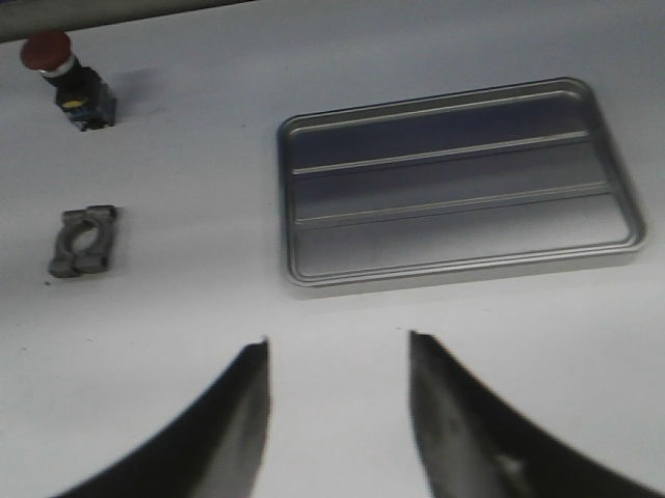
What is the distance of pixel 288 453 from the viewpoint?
0.300 meters

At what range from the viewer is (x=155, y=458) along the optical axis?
71 mm

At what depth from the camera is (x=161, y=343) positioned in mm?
343

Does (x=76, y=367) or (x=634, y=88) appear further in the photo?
(x=634, y=88)

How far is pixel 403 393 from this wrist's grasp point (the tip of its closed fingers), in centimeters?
20.4

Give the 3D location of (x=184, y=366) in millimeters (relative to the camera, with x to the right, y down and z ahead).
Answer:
(-94, 84, 334)

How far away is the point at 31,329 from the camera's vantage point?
1.187 feet

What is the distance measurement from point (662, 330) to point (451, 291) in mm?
121

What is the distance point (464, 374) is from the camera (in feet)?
0.309

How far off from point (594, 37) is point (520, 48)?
58mm

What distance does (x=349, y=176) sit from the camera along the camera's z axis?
0.382 meters

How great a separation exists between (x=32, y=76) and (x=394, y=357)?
425 mm

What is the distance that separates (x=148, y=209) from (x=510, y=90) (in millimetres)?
292

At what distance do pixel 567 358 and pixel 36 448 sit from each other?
329mm

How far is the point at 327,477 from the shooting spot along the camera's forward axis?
11.47 inches

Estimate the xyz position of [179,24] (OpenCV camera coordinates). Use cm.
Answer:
(-14.2, -20.2, 48.9)

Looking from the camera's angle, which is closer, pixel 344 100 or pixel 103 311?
pixel 103 311

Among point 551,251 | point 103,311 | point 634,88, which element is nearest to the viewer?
point 551,251

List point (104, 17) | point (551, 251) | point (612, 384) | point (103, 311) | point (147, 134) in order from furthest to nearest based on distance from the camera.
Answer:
point (104, 17)
point (147, 134)
point (103, 311)
point (551, 251)
point (612, 384)

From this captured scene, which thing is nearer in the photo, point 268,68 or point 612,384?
point 612,384

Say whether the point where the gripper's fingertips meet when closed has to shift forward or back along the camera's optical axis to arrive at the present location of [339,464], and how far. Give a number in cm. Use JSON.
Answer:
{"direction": "forward", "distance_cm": 17.7}

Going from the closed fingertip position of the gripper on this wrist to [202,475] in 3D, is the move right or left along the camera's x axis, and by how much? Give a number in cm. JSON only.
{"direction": "left", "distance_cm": 1.9}

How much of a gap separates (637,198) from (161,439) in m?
0.346

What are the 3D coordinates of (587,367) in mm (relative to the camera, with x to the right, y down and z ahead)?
(149, 76, 299)

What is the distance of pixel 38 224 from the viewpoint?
15.91 inches

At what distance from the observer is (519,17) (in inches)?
17.07

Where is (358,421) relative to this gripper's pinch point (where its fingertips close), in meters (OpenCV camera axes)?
(0.014, 0.077, 0.186)
